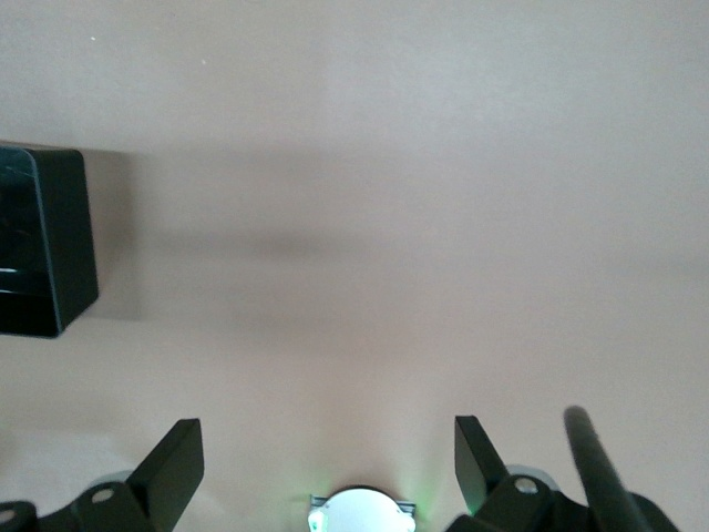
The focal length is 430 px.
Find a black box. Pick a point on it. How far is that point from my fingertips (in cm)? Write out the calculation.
Where the fingertips would meet: pixel (329, 423), depth ≈ 16.4 cm
Black box: pixel (30, 285), depth ≈ 63.7 cm
Ahead = object depth − fingertip depth = 63.7 − 16.4 = 47.3 cm
Right of the fingertips ≈ -48.0 cm
Down from the fingertips ≈ -3.3 cm
Straight-line distance = √(ahead² + right² + down²) = √(47.3² + (-48.0)² + (-3.3)²) = 67.5 cm
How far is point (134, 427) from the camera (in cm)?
73.6
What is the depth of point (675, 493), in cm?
73.7
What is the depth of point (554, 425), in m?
0.699
